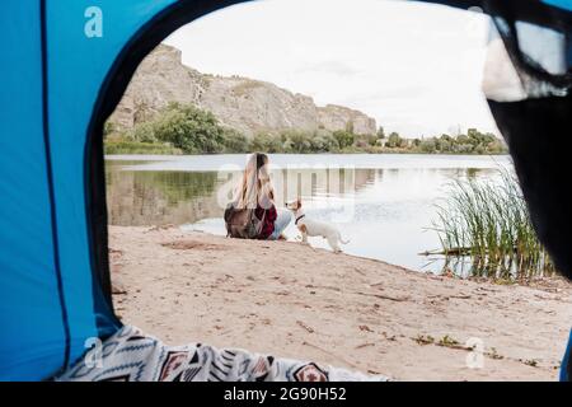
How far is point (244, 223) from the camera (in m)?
4.777
